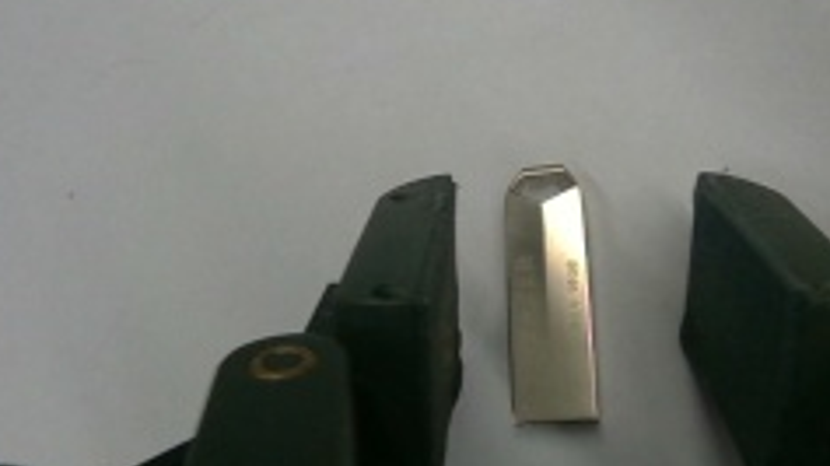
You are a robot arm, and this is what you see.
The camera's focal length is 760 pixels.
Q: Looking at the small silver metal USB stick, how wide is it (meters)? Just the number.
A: 0.012
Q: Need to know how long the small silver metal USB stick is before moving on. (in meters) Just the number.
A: 0.039
